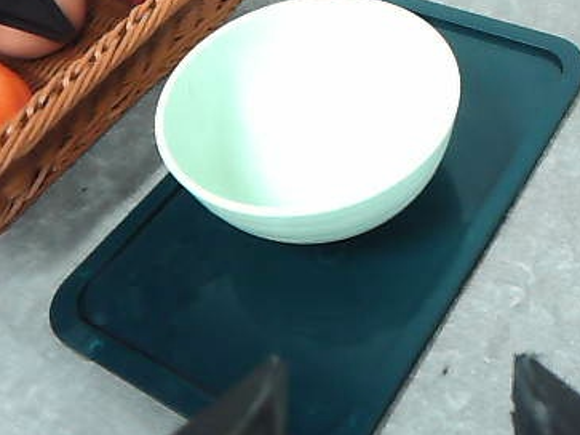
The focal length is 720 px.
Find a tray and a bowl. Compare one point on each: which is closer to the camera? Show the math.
Tray: at (181, 301), depth ≈ 33.0 cm
Bowl: at (305, 120), depth ≈ 36.7 cm
Depths: 33.0 < 36.7
Answer: tray
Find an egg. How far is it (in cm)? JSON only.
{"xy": [15, 42], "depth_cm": 40.6}
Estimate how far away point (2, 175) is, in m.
0.34
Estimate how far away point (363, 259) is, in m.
0.33
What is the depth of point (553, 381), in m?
0.11
